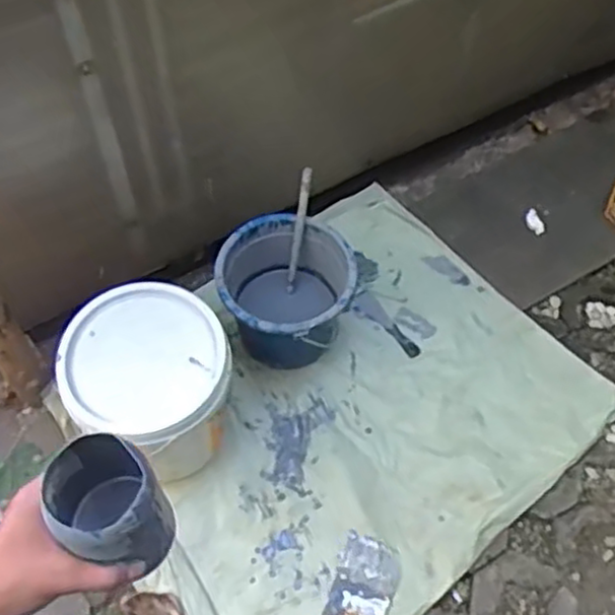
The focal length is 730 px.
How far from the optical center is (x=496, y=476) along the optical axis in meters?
1.554

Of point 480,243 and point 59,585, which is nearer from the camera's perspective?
point 59,585

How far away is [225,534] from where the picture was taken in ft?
4.957

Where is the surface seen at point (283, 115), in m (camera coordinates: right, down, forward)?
(-0.053, -0.426, 1.600)

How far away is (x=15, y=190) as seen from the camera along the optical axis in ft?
4.852

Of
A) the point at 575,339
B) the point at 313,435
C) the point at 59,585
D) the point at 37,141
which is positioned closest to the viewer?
the point at 59,585

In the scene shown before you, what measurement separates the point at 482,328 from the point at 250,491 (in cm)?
67.0

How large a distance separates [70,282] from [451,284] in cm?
92.4

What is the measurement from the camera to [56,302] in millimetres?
1728

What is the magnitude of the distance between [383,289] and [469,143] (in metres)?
0.553

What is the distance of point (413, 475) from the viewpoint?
1540 mm

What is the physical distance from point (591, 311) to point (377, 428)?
63.0 cm

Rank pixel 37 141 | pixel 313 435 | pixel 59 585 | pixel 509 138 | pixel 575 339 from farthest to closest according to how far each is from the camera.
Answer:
pixel 509 138 → pixel 575 339 → pixel 313 435 → pixel 37 141 → pixel 59 585

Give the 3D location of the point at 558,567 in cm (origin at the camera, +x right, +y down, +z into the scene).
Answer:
(49.7, 51.6, 147.7)

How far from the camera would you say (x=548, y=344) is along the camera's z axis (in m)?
1.743

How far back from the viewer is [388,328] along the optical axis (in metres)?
1.749

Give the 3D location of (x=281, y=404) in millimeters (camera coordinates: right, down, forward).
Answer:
(-59, 218, 1647)

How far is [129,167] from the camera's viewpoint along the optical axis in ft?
5.062

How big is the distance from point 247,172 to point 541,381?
2.703ft

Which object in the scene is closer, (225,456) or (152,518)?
(152,518)

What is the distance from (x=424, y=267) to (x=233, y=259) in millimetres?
515

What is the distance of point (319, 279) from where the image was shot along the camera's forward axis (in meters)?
1.705

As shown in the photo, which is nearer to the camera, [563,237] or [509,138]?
[563,237]
